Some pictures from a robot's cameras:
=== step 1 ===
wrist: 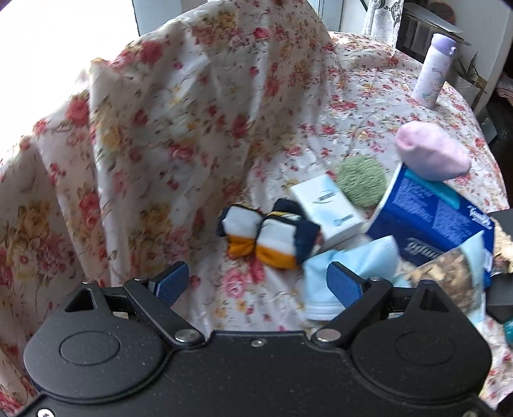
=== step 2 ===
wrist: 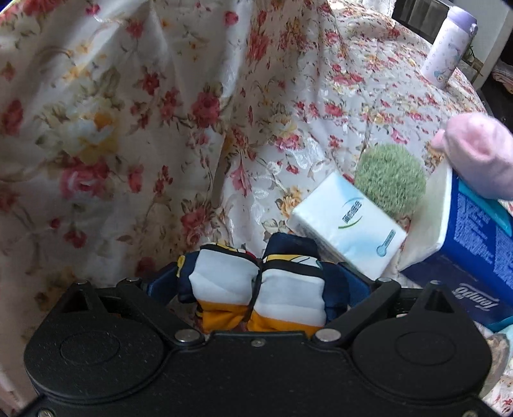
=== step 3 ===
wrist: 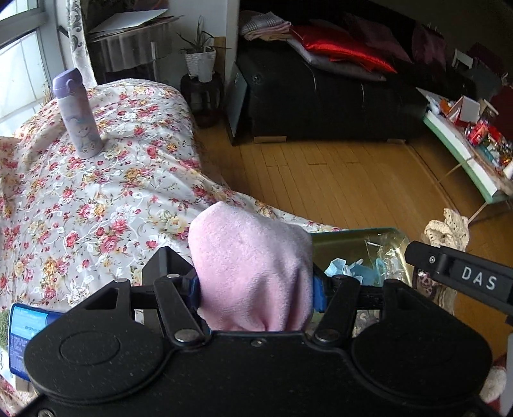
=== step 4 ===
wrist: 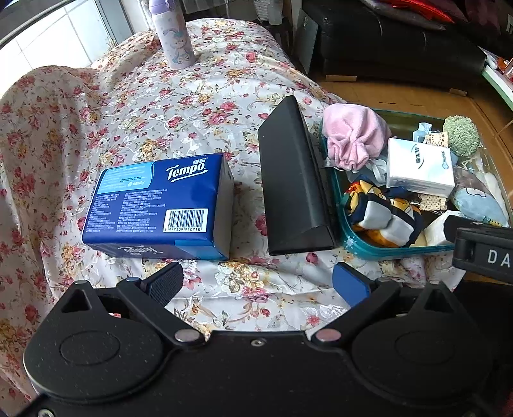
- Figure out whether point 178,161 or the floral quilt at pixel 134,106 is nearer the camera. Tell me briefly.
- Should be point 178,161.
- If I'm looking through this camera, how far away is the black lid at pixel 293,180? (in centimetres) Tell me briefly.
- It's roughly 20.5 centimetres from the lens.
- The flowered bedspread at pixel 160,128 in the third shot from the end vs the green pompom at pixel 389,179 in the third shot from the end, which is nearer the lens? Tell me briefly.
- The flowered bedspread, by the look of it.
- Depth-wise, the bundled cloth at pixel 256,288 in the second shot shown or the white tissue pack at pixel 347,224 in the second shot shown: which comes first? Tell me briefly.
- The bundled cloth is the nearer one.
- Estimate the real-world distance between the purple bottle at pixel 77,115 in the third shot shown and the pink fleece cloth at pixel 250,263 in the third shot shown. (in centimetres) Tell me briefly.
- I'd say 41.9 centimetres.
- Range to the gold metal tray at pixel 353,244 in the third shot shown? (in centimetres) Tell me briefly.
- Somewhere near 31.4 centimetres.
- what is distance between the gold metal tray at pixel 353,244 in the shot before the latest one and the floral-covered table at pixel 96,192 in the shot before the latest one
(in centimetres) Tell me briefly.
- It comes to 39.6 centimetres.
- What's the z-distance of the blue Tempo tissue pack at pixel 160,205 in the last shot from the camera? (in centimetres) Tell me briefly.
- Roughly 19.6 centimetres.
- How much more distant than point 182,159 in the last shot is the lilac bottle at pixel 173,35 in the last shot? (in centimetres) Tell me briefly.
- The lilac bottle at pixel 173,35 in the last shot sits 13.8 centimetres further back.
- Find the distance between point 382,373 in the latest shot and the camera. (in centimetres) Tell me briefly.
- Around 4.1 centimetres.
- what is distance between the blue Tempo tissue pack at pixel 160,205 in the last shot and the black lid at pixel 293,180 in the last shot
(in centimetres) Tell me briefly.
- About 11.8 centimetres, straight-line.
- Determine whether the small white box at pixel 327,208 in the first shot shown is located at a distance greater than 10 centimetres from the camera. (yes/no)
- yes
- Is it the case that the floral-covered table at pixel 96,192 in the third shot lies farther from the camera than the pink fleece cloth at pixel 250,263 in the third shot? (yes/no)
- yes
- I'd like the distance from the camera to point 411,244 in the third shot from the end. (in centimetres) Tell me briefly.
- 15.1 centimetres, roughly.
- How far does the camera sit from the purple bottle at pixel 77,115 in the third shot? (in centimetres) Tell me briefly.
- About 30.8 centimetres.
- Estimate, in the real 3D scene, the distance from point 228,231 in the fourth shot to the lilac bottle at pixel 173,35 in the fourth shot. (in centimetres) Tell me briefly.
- Estimated: 40.8 centimetres.
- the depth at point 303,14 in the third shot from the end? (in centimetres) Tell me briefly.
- It's 23.5 centimetres away.
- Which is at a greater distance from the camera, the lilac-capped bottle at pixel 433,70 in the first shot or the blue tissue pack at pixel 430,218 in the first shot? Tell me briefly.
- That's the lilac-capped bottle.
